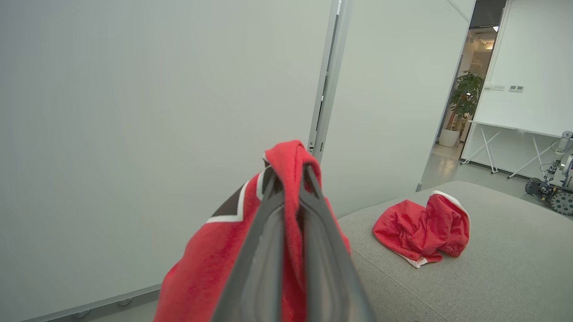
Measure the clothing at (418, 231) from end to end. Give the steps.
Physical size ≈ 19.3 cm
Edge pixels: (383, 243), (468, 216)
Size in the image = √((468 - 383)² + (243 - 216)²) = 89 px
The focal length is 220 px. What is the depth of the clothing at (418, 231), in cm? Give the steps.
Depth = focal length × physical size / size in the image = 220 × 19.3 / 89 = 47.7 cm
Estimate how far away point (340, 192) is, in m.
0.984
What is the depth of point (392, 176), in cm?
120.9
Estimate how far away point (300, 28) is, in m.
0.630
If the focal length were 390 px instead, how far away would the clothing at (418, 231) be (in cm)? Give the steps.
Depth = focal length × physical size / size in the image = 390 × 19.3 / 89 = 84.6 cm
